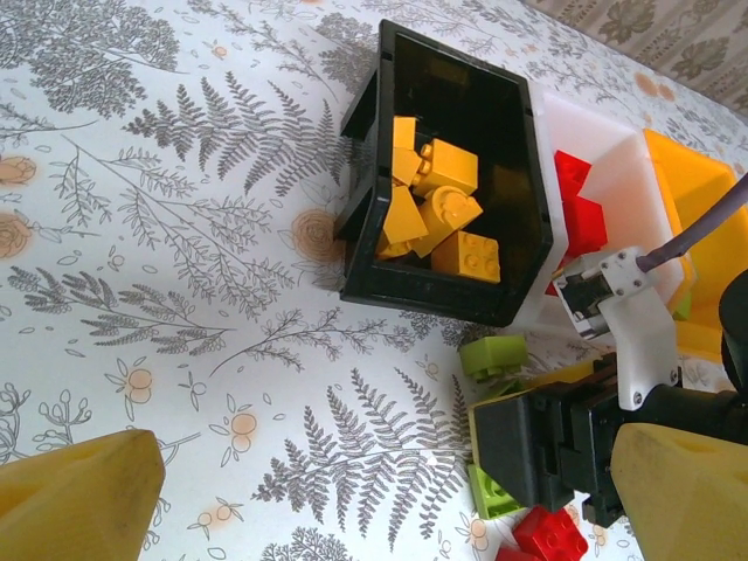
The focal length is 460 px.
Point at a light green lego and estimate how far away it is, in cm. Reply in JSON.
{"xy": [499, 355], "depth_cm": 29.2}
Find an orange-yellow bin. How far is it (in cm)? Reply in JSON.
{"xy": [694, 180], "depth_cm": 42.8}
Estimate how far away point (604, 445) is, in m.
0.20
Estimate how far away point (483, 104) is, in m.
0.35
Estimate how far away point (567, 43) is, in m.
0.55
